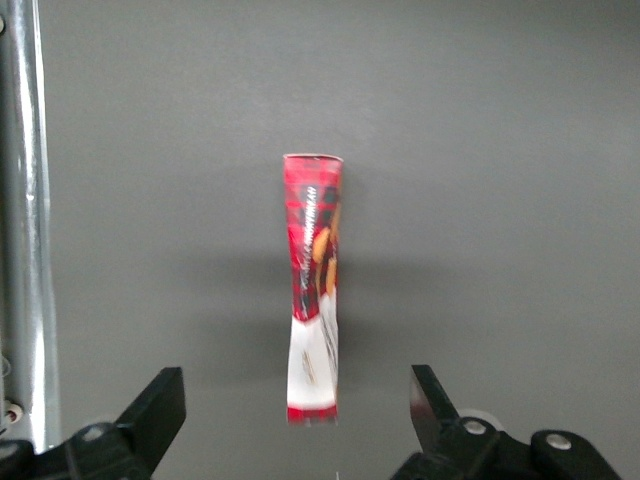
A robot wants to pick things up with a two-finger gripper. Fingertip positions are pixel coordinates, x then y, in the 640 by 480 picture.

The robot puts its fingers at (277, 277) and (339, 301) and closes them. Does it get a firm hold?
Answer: Yes

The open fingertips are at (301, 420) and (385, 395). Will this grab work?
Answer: No

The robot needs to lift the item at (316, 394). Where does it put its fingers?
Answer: [[280, 290], [337, 290]]

